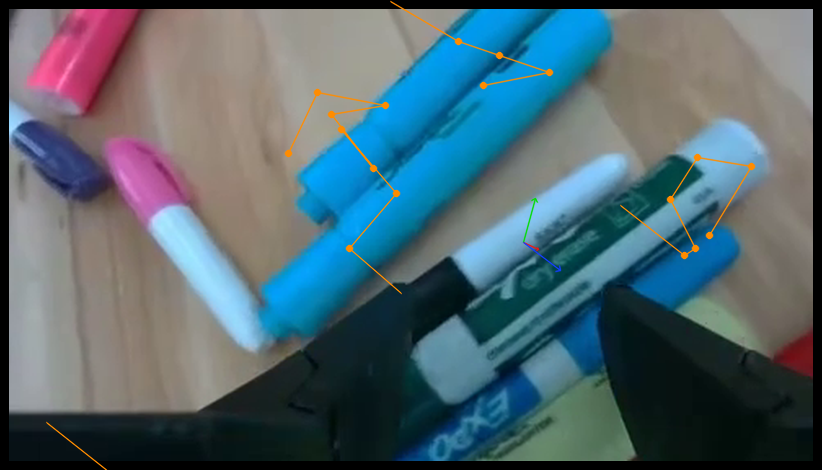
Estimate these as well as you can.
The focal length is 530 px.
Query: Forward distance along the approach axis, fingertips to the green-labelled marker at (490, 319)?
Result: About 0.006 meters along the axis.
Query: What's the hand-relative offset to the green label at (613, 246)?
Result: 0.024 meters right, 0.009 meters up and 0.013 meters forward in the gripper frame.
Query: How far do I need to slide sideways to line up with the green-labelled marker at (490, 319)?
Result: Looks like 0.004 meters left.
